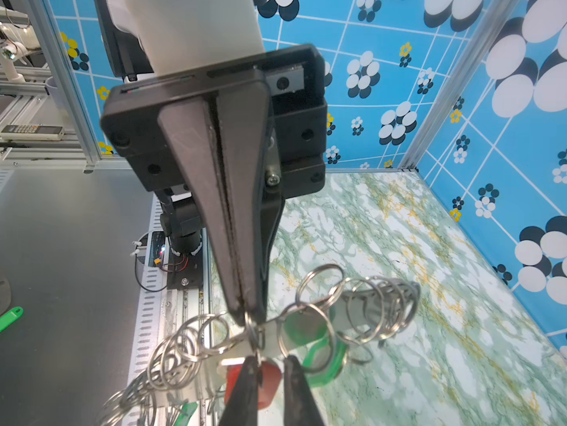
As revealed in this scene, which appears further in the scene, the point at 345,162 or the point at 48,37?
the point at 345,162

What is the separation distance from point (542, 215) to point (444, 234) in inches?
7.93

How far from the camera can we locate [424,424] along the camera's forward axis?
1.494 ft

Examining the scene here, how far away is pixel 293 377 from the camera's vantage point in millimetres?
79

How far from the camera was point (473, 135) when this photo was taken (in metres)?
0.807

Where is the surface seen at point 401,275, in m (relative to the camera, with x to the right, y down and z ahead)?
(0.278, 0.139, 0.654)

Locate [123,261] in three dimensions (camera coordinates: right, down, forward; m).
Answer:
(-0.333, 0.095, 0.542)

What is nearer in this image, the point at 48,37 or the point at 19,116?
the point at 48,37

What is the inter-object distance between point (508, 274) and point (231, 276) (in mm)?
874

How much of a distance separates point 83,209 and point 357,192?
2.389ft

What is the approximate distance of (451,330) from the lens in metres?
0.582

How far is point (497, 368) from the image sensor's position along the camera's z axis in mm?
544

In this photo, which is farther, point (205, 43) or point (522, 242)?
point (522, 242)

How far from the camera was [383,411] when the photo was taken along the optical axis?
18.01 inches

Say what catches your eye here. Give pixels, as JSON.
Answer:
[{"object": "rings", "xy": [173, 359]}, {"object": "red tag", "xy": [269, 378]}, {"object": "green tag", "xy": [323, 363]}]

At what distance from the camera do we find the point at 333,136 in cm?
87.6

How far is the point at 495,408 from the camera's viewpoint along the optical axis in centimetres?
49.3

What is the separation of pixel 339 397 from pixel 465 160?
2.382 ft
